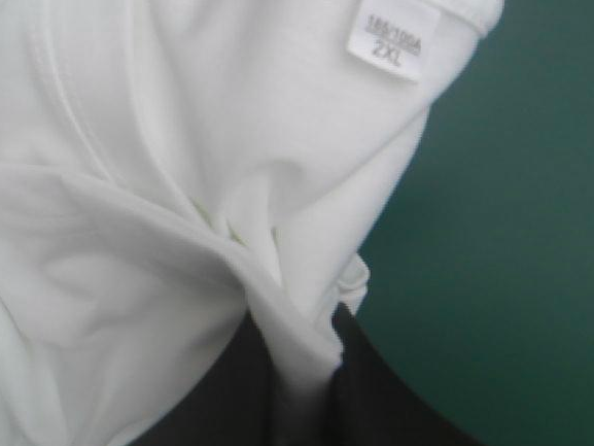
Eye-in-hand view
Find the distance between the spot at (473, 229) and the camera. Somewhere near 17.1 cm.
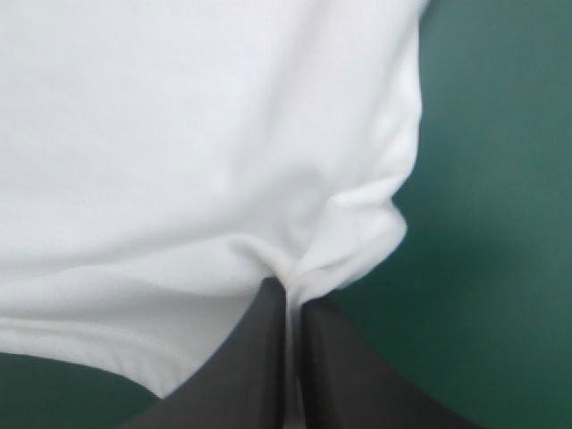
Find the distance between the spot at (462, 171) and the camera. Somewhere near 14.9 cm.
